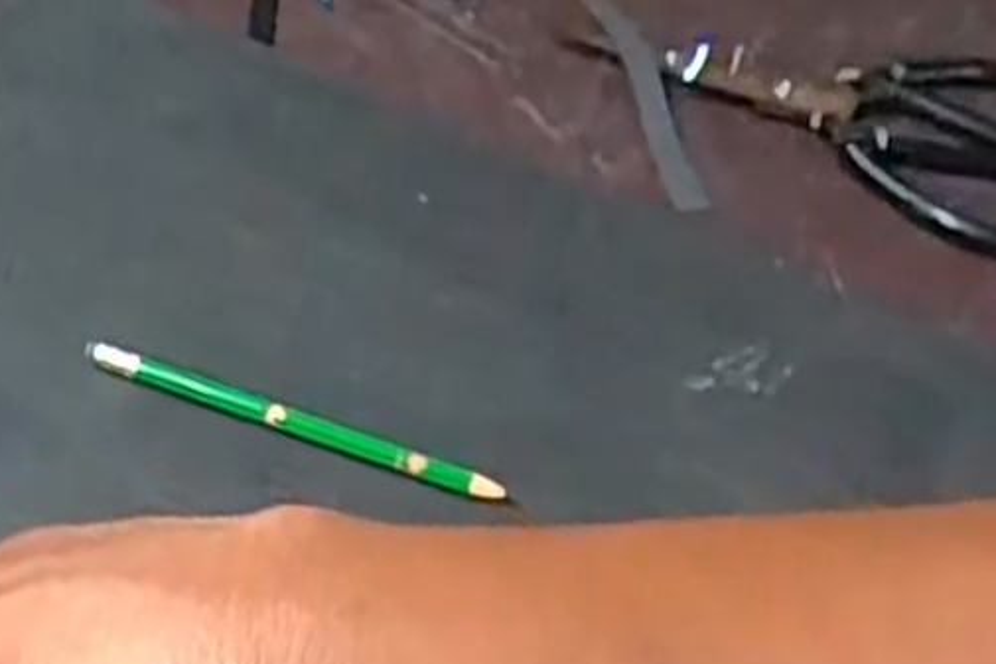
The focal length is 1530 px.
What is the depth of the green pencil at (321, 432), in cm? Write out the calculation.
Opposite edges: (85, 349), (508, 495)
Real size across the line of sight ~ 13.8 cm
Size in the image = sqrt((508 - 85)**2 + (495 - 349)**2) = 447 px
Depth = focal length * real size / size in the image = 1530 * 13.8 / 447 = 47.2 cm
